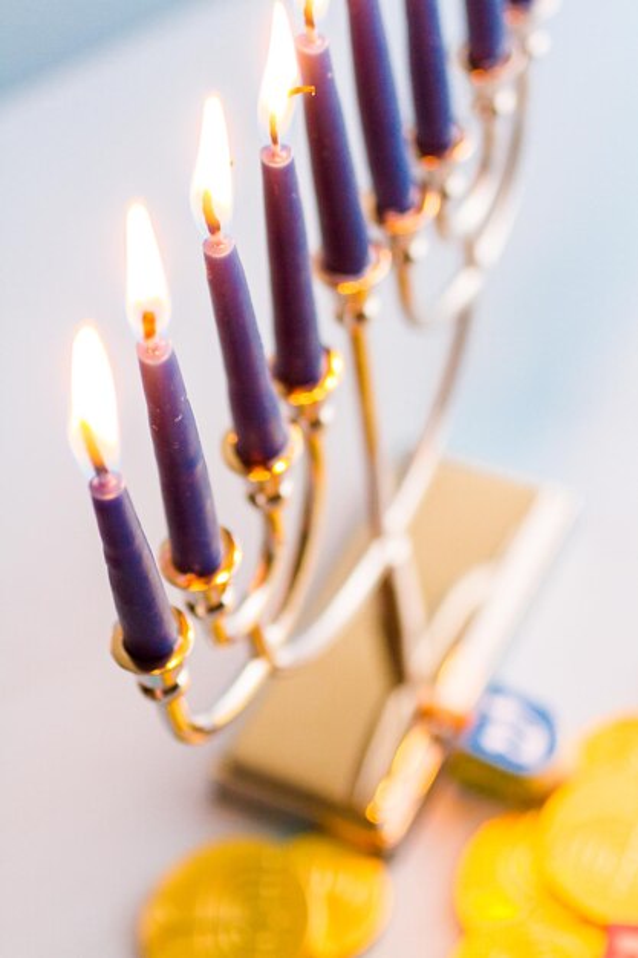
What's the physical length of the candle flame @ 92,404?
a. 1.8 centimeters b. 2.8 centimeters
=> b
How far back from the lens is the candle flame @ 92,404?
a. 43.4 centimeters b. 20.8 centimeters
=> a
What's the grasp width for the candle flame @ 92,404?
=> 0.9 centimeters
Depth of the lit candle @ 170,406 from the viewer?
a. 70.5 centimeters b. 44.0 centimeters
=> b
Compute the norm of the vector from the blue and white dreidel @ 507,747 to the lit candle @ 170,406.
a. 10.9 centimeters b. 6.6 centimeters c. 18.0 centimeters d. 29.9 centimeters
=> c
